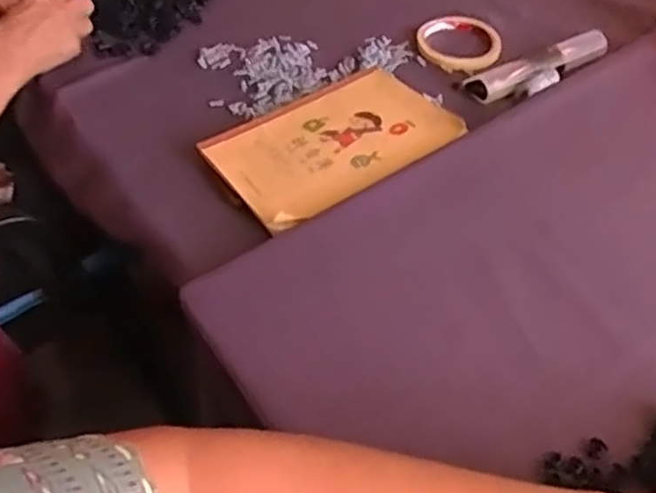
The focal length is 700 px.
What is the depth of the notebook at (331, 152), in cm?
65.0
